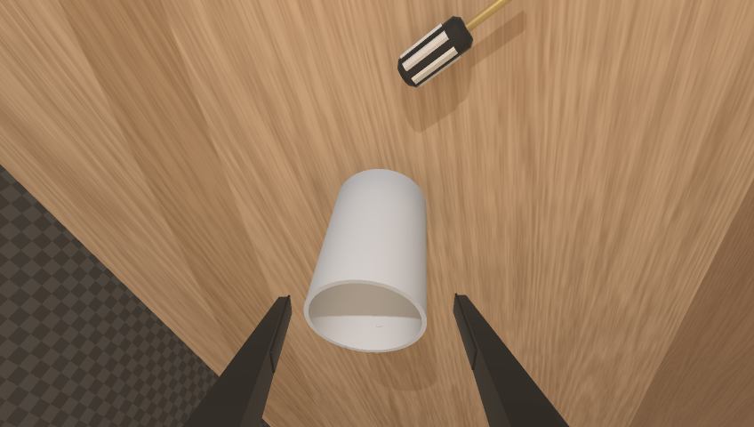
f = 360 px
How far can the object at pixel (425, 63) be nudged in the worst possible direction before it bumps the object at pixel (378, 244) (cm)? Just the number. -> 7.1
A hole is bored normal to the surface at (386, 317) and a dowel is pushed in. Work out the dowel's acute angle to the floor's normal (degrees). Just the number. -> 90
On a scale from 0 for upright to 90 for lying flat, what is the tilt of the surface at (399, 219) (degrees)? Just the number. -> 0
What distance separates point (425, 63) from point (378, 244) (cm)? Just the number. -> 10.8
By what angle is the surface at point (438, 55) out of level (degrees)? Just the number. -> 8
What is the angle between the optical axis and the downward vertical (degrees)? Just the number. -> 40
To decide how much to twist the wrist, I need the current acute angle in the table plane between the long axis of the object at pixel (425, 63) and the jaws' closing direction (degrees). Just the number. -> 40
